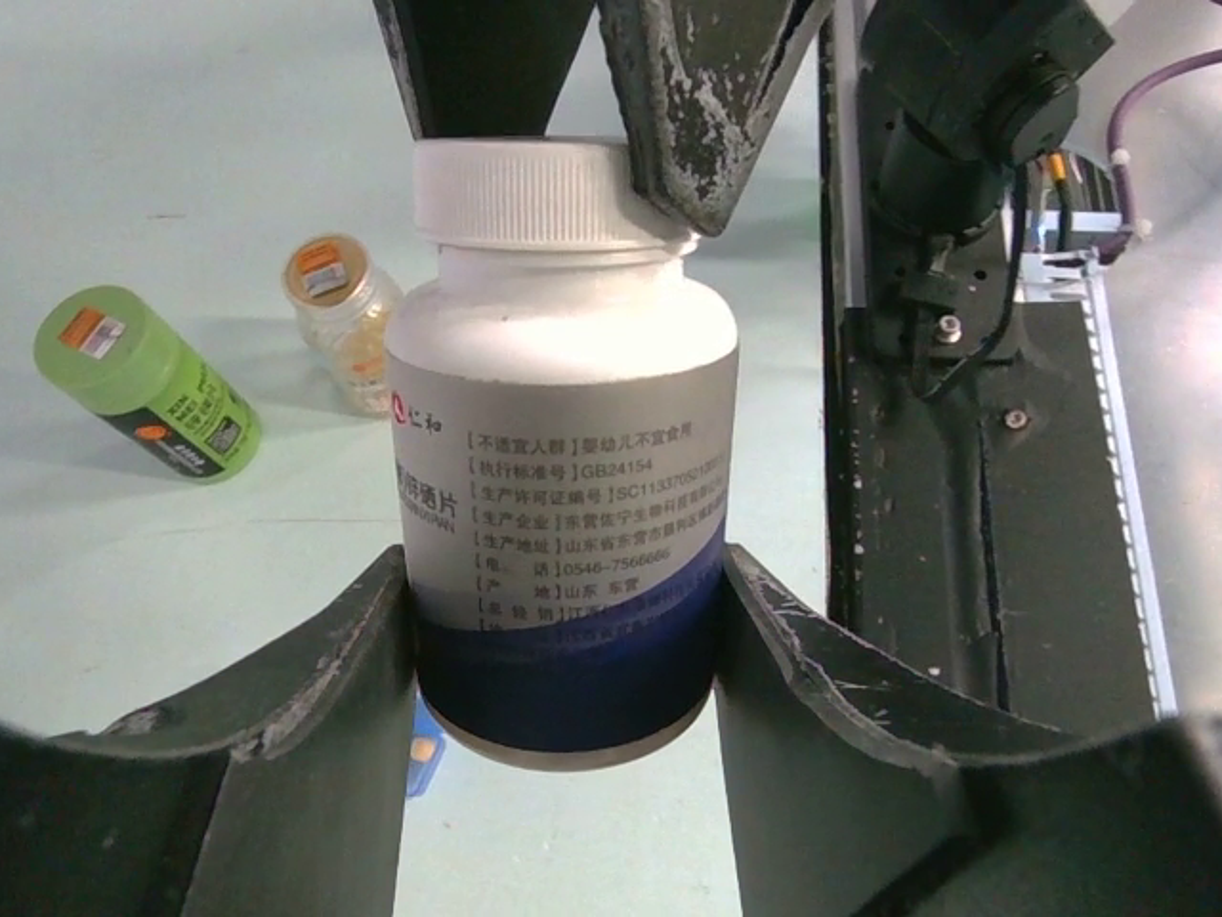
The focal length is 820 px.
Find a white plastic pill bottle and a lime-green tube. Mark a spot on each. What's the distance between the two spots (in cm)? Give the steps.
White plastic pill bottle: pixel (560, 344), depth ≈ 9.8 cm
Lime-green tube: pixel (123, 363), depth ≈ 33.1 cm
Gap across the image ≈ 18.7 cm
Depth gap = 33.1 − 9.8 = 23.3 cm
Total distance = √(gap across the image² + depth gap²) = √(18.7² + 23.3²) = 29.9 cm
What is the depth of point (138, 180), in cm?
51.2
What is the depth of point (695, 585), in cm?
11.7
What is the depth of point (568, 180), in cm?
9.4
